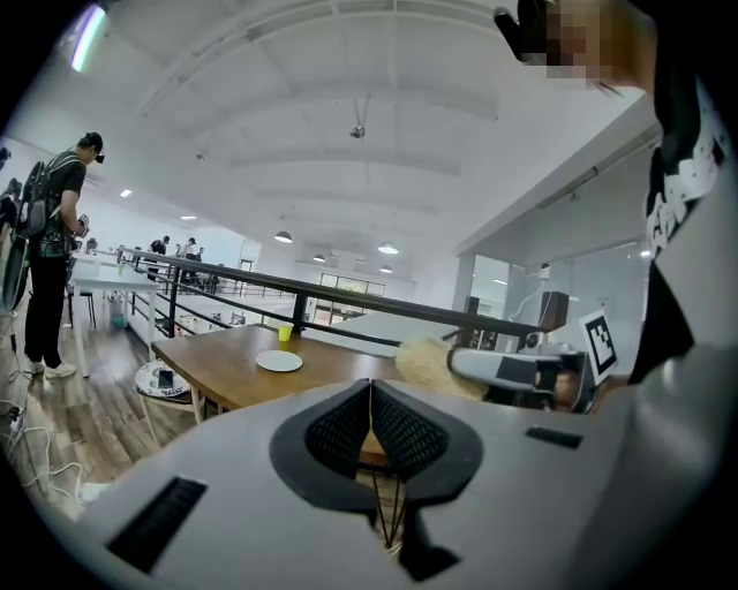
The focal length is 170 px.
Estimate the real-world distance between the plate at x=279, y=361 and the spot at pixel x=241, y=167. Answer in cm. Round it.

508 centimeters

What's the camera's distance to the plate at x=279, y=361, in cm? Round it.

54 centimeters

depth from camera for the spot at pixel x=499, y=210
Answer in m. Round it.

1.58 meters

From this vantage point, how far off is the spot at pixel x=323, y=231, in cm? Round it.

518 centimeters

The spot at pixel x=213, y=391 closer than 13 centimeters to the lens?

No

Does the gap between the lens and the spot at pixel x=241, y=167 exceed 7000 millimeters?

No

